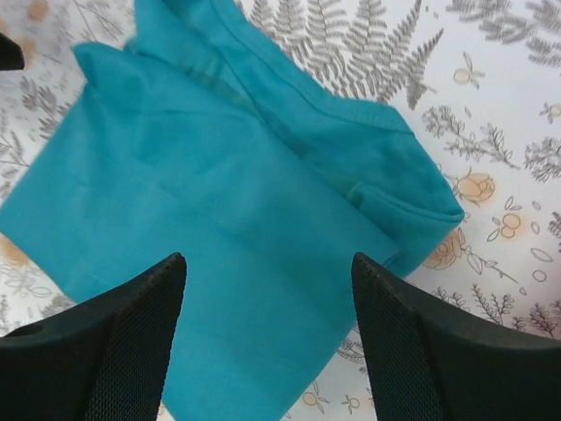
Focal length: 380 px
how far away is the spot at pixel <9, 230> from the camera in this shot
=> approx. 275 mm
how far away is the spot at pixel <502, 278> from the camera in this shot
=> approx. 213 mm
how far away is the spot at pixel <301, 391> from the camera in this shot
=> approx. 206 mm
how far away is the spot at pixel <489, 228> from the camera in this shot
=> approx. 216 mm
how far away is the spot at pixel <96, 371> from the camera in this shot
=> approx. 74 mm
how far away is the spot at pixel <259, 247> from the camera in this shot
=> approx. 219 mm
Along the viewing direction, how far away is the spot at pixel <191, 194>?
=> approx. 237 mm
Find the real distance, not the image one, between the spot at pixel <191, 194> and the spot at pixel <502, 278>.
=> approx. 186 mm
